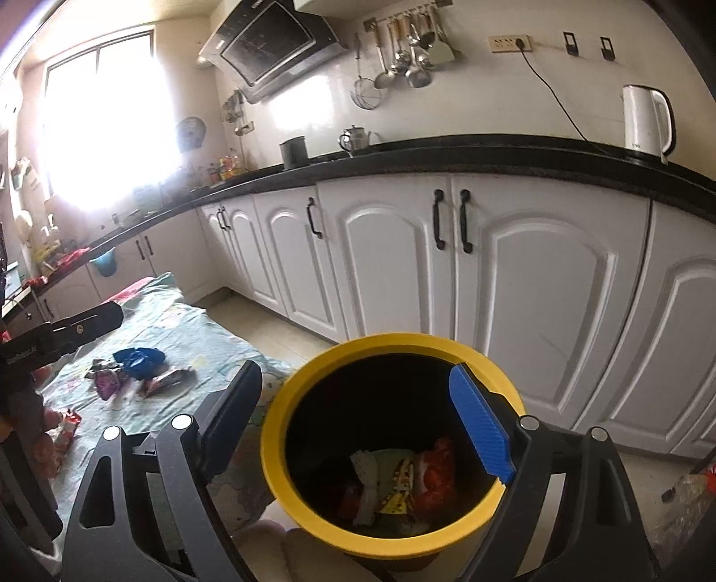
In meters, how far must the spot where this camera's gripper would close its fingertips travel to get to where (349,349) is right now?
0.22

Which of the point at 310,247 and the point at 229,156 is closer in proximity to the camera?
the point at 310,247

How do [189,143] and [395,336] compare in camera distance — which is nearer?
[395,336]

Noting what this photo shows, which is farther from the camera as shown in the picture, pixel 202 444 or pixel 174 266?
pixel 174 266

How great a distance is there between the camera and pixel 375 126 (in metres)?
1.07

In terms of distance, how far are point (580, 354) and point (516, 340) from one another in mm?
156

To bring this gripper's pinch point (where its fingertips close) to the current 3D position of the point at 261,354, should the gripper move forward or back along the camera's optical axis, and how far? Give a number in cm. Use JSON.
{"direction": "forward", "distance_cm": 20.1}

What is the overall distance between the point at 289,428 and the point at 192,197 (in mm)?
1968

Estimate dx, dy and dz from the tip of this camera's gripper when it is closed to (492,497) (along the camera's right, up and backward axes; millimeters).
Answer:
(112, -131, -29)

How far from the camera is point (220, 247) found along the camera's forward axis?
146.0 cm

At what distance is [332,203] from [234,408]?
68.4 cm

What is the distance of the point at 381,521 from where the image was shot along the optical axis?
0.932ft

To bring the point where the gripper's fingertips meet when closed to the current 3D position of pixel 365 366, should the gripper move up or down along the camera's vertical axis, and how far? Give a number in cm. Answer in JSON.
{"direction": "down", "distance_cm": 5.8}

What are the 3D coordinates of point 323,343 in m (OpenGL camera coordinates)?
(-0.140, -0.212, -1.185)

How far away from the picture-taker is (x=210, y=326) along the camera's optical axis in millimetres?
380

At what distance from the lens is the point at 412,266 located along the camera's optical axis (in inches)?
24.84

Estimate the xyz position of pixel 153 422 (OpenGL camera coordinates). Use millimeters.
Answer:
(-219, -139, -212)

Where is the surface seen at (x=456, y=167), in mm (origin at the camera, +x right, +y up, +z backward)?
(183, 231, -438)

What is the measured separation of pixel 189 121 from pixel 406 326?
7.532 ft

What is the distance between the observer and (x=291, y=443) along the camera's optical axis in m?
0.27

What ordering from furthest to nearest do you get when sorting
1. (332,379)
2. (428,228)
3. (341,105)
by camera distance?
(341,105) > (428,228) > (332,379)

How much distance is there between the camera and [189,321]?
0.40 meters

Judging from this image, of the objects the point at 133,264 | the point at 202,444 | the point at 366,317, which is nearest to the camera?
the point at 202,444

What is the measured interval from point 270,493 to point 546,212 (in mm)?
590

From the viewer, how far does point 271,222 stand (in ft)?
3.13

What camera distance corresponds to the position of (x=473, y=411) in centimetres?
8.8

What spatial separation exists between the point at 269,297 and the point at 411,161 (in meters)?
1.00
